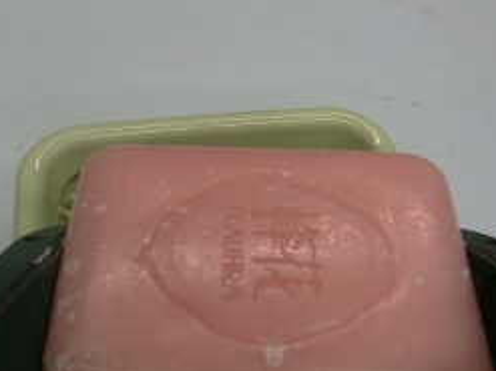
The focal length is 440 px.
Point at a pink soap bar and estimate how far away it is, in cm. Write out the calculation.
Location: (266, 289)
Endpoints: (60, 279), (472, 288)
Size in the image = √((472 - 60)² + (288 - 279)²) = 412 px
Real size ≈ 7.3 cm
Depth = focal length × real size / size in the image = 440 × 7.3 / 412 = 7.8 cm
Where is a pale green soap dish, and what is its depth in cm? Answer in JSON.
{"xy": [336, 129], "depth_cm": 14.9}
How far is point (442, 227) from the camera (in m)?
0.081
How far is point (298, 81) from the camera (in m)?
0.201
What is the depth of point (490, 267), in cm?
7.7
